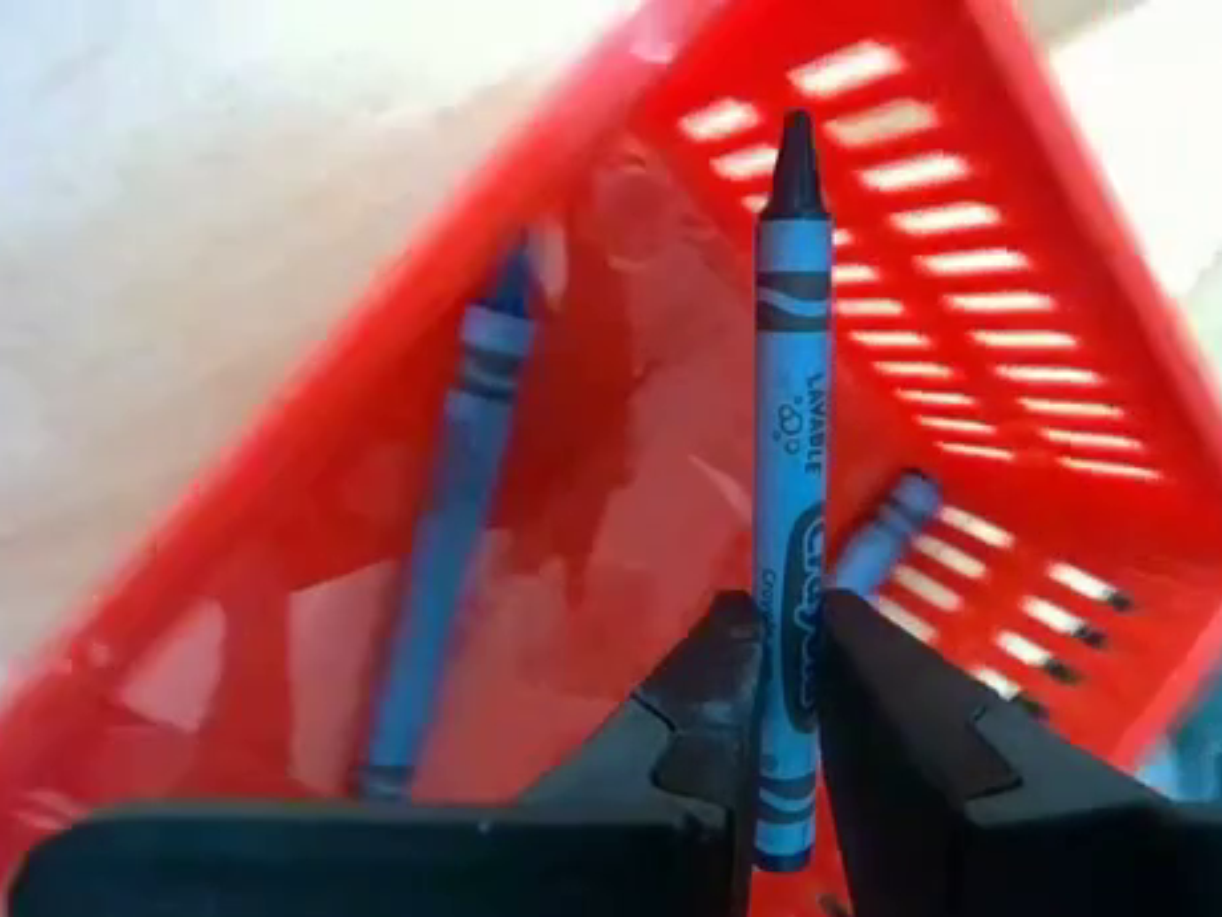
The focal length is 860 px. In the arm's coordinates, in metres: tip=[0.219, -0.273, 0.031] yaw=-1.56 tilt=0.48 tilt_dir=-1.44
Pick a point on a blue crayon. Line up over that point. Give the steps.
Blue crayon: pixel (787, 479)
Spot straight below the gripper: (671, 542)
Error right in the picture ≈ -0.007 m (as if seen from straight overhead; perspective puts the point's pixel right of the landing spot)
Error up in the picture ≈ 0.023 m
Picture right, in the arm's axes = (cos(yaw), sin(yaw)) = (cos(-1.56), sin(-1.56)) = (0.011, -1.000)
Picture up, in the arm's axes = (-sin(yaw), cos(yaw)) = (1.000, 0.011)
Move = error right × picture right + error up × picture up = -0.007 × (0.011, -1.000) + 0.023 × (1.000, 0.011) = (0.023, 0.007) m
New position = tip + move = (0.219, -0.273) + (0.023, 0.007) = (0.242, -0.266) m
Distance to move = √(0.023² + 0.007²) = 0.024 m
Lined up before moving (within 0.02 m)? 0.024 ≥ 0.02, so no
